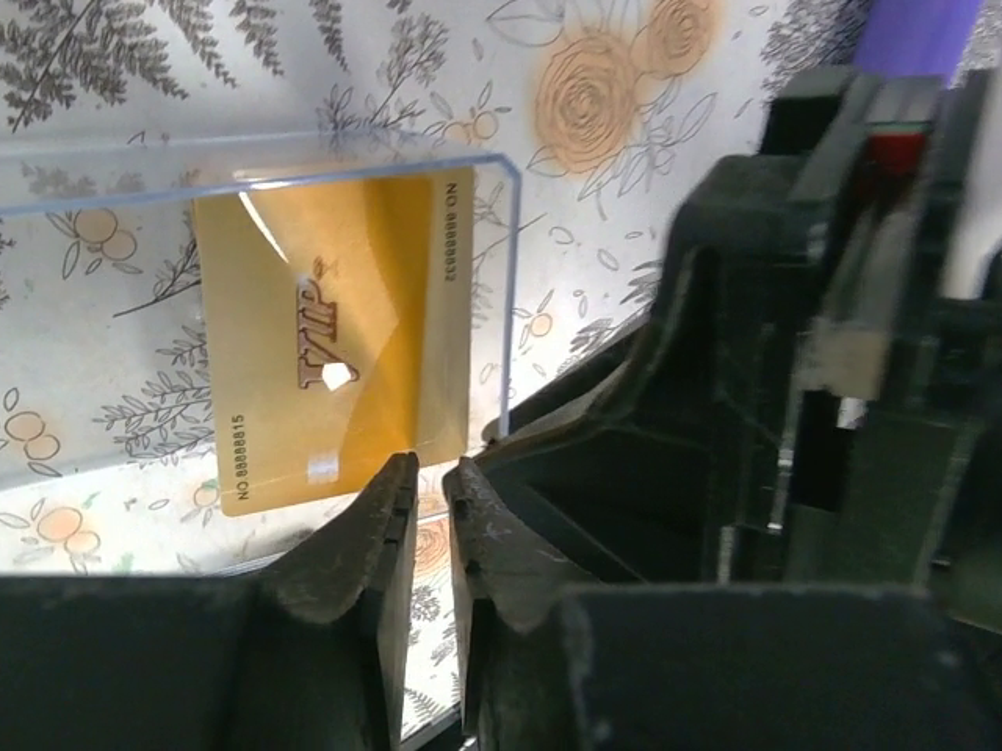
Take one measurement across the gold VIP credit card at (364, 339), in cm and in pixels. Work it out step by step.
Actual size ≈ 6.7 cm
Opposite edges: (208, 355), (468, 330)
Size in the image = sqrt((468 - 208)^2 + (355 - 330)^2) = 261 px
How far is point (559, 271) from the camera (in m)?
0.244
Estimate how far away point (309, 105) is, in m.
0.184
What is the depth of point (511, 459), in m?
0.151
